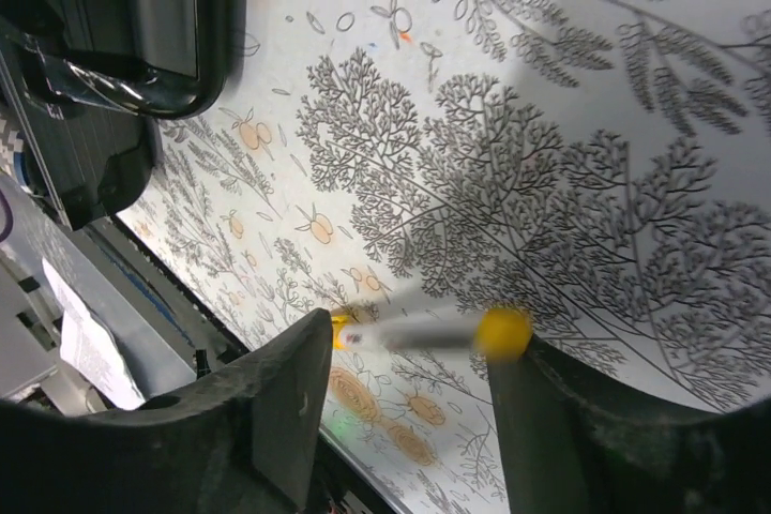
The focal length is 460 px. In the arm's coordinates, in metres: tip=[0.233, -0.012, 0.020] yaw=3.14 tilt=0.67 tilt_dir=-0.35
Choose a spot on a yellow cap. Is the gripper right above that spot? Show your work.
Yellow cap: pixel (503, 329)
Spot straight below the gripper: (440, 287)
Gap right in the picture ≈ 0.033 m
Gap up in the picture ≈ 0.016 m, after correcting for the viewing angle (in raw pixels, the point is below the landing spot)
Picture right, in the arm's axes = (cos(yaw), sin(yaw)) = (cos(3.14), sin(3.14)) = (-1.000, 0.002)
Picture up, in the arm's axes = (-sin(yaw), cos(yaw)) = (-0.002, -1.000)
Move = gap right × picture right + gap up × picture up = 0.033 × (-1.000, 0.002) + 0.016 × (-0.002, -1.000) = (-0.033, -0.016) m
Goal = tip + move = (0.233, -0.012) + (-0.033, -0.016) = (0.200, -0.028) m
Distance to move = √((-0.033)² + (-0.016)²) = 0.037 m
Lined up (within 0.02 m)? 0.037 ≥ 0.02, so no
